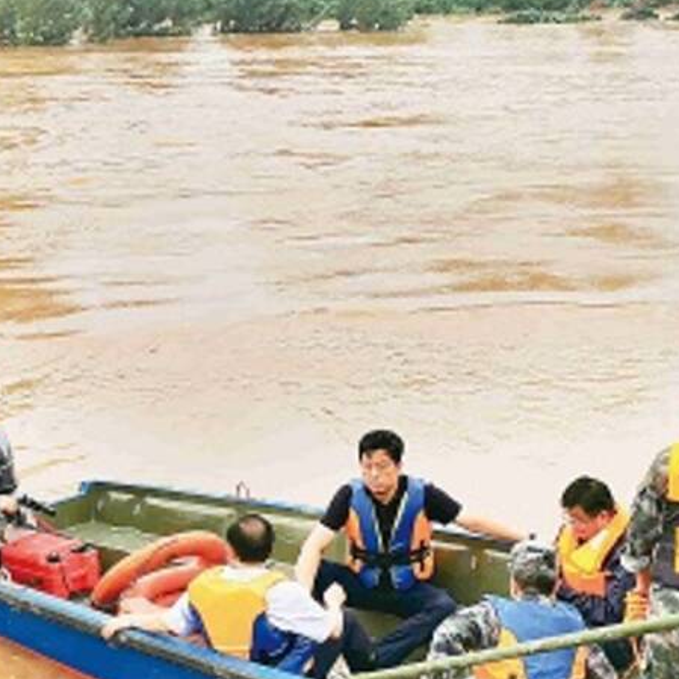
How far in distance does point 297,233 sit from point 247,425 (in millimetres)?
6865

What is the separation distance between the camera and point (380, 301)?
14286mm

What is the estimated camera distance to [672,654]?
5026mm

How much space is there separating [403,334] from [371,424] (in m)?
2.32

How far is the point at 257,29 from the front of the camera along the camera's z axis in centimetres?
5158

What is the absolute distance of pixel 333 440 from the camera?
10.6m

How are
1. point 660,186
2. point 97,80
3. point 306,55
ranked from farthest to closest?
point 306,55, point 97,80, point 660,186

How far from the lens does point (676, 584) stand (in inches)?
195

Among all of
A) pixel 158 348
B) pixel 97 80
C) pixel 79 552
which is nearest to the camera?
pixel 79 552

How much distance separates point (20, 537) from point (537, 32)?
4633 cm

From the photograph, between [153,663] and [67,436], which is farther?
[67,436]

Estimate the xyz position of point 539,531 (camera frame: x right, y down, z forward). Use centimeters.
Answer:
(114, 110, 915)

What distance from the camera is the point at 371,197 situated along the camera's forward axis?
19.8 meters

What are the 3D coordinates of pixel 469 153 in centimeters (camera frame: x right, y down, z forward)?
(191, -273, 2348)

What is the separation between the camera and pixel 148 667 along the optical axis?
631 centimetres

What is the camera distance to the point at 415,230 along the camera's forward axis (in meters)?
17.6

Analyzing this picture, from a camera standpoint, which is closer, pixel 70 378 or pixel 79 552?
pixel 79 552

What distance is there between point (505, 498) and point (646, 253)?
278 inches

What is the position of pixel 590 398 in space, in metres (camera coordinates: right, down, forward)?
(1.78, 0.42, 11.32)

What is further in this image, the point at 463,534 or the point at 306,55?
the point at 306,55

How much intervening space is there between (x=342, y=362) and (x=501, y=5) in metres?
49.2

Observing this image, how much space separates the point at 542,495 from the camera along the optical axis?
965cm

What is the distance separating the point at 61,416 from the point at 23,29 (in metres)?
35.0
